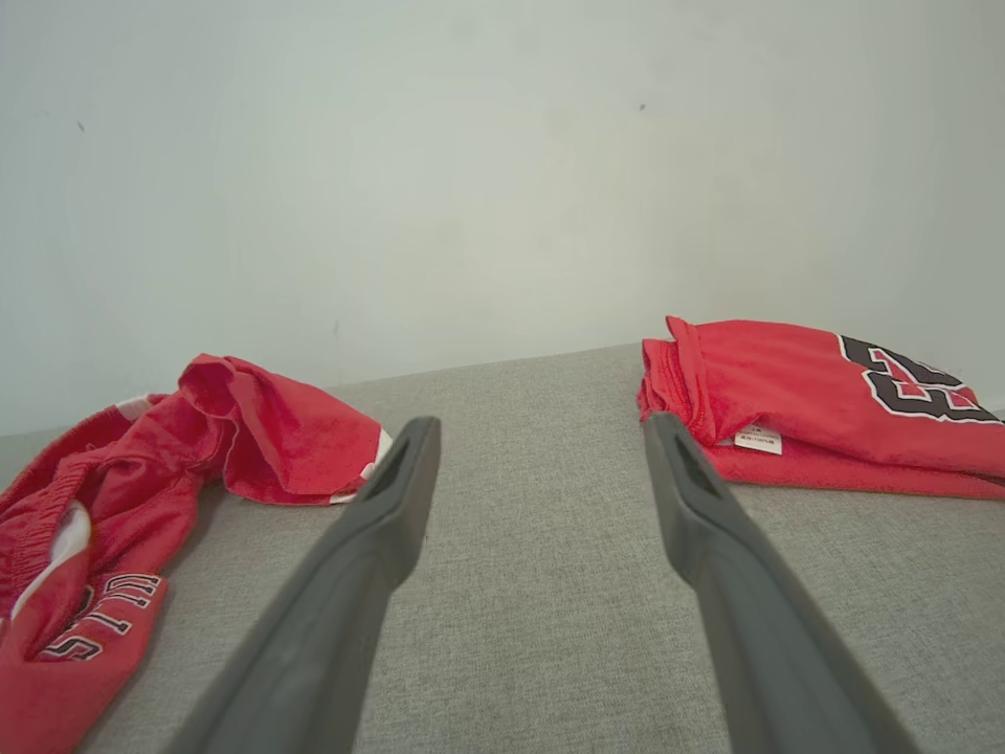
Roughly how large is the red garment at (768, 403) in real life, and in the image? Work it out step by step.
Actual size ≈ 20.4 cm
Opposite edges: (640, 393), (999, 421)
Size in the image = sqrt((999 - 640)^2 + (421 - 393)^2) = 360 px
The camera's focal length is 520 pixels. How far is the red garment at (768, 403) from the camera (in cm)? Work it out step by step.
Distance from the camera = focal length * actual size / size in the image = 520 * 20.4 / 360 = 29.5 cm
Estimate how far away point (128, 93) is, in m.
0.475
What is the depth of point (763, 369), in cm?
32.9
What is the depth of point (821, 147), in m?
0.567
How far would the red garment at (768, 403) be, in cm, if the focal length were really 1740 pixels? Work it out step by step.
Distance from the camera = focal length * actual size / size in the image = 1740 * 20.4 / 360 = 98.6 cm
